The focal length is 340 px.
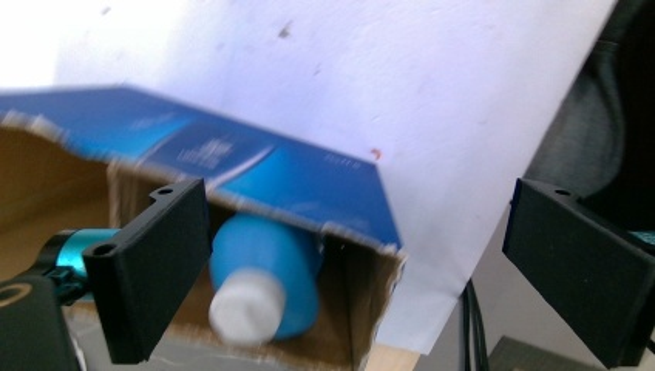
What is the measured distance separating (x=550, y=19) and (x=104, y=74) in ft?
1.295

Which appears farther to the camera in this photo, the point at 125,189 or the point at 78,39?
the point at 78,39

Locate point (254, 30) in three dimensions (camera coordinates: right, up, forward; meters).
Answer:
(-0.062, 0.133, 0.287)

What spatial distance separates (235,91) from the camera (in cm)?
30.5

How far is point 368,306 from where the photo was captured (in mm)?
210

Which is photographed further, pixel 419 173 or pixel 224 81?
pixel 419 173

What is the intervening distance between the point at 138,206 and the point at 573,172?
0.440 metres

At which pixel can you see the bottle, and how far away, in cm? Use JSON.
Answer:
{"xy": [263, 282], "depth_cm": 15.4}

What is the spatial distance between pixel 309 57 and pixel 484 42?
151mm

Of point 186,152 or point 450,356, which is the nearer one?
point 186,152

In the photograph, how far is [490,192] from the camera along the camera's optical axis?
0.331 m

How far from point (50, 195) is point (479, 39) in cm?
37.2

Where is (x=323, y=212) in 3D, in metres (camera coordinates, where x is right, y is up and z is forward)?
(-0.001, -0.015, 0.179)

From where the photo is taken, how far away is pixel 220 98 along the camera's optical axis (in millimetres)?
307

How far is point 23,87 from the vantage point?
30.8 cm

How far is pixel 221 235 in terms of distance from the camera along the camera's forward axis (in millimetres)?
177

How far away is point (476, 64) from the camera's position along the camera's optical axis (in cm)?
29.2

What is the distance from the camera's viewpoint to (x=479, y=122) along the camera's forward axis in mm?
309
